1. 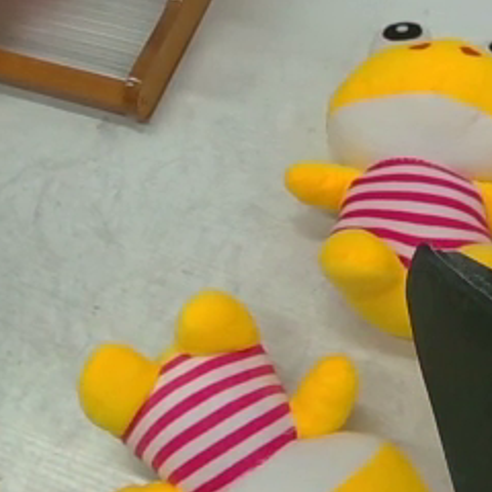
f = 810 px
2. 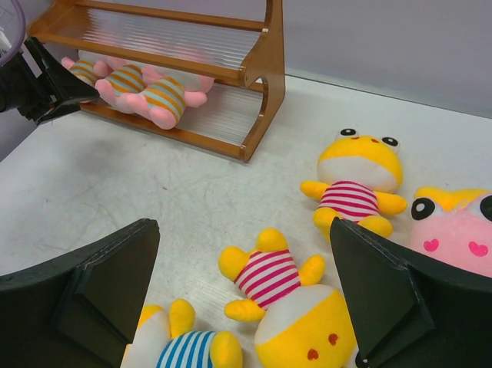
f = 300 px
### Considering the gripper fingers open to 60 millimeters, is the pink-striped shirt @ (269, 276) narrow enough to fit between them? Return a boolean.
false

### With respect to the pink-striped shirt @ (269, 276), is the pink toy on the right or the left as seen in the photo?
right

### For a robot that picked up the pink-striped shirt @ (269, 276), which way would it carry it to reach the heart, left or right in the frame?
right

